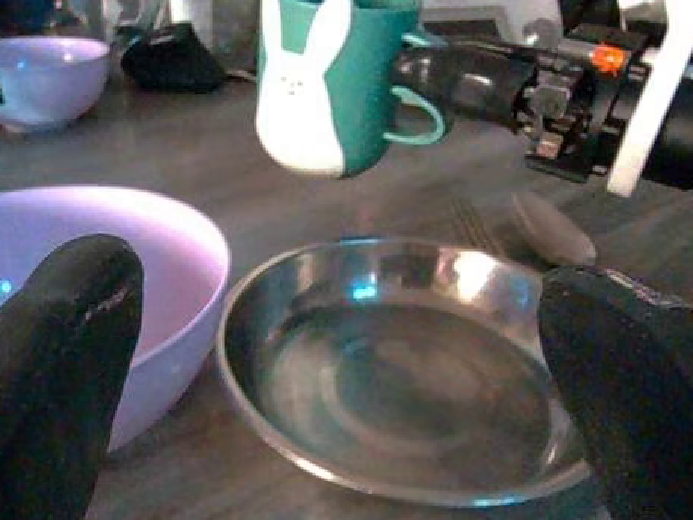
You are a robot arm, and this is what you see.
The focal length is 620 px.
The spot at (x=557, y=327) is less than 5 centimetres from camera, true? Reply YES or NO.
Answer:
NO
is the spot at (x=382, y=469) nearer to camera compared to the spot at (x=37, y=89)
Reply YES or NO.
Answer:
YES
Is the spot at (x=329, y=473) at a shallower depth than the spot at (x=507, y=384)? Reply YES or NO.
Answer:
YES
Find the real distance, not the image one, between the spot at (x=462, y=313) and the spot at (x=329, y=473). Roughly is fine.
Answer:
12 centimetres
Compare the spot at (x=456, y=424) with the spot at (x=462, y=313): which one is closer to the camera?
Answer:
the spot at (x=456, y=424)
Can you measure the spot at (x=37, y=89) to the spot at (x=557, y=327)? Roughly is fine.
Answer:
49 centimetres
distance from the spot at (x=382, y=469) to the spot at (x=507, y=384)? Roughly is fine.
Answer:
7 centimetres
